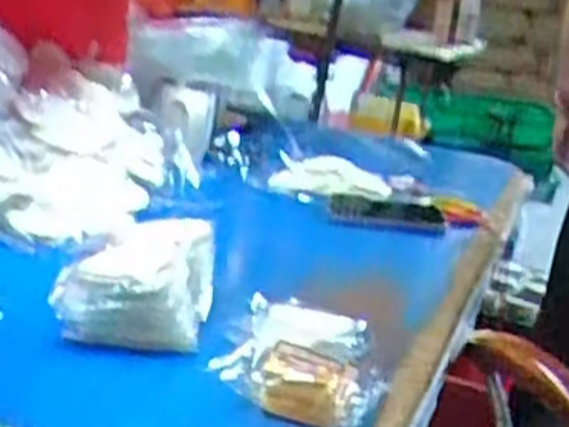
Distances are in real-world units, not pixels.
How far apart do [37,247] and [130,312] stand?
0.326 m

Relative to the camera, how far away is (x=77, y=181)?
4.344 ft

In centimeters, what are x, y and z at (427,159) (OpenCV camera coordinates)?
(26.4, -9.9, 177.4)

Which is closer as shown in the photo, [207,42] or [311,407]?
[311,407]

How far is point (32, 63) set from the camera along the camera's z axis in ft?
4.857

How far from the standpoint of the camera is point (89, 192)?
1327 millimetres

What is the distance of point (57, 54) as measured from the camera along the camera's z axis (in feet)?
4.996

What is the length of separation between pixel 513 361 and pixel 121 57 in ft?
2.714

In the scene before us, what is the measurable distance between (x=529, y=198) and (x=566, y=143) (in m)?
0.505

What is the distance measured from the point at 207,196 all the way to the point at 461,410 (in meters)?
0.662

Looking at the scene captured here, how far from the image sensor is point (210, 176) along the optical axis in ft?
5.521

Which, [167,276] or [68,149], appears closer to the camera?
[167,276]

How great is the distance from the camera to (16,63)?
1.439 metres

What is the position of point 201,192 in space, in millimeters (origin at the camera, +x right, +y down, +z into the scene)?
(-142, -37, 1628)

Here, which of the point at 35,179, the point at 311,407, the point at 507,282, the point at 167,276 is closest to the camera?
the point at 311,407

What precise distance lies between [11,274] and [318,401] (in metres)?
0.514

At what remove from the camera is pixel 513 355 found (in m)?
1.062

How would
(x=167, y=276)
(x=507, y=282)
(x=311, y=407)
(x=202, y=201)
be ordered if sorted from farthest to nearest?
(x=507, y=282) > (x=202, y=201) > (x=167, y=276) > (x=311, y=407)

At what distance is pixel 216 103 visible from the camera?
5.926 feet

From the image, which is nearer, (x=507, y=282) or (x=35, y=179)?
(x=35, y=179)

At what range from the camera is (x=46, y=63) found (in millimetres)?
1501

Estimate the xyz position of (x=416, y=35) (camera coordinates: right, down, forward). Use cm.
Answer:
(35.8, -48.1, 260.9)

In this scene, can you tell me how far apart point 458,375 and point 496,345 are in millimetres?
56
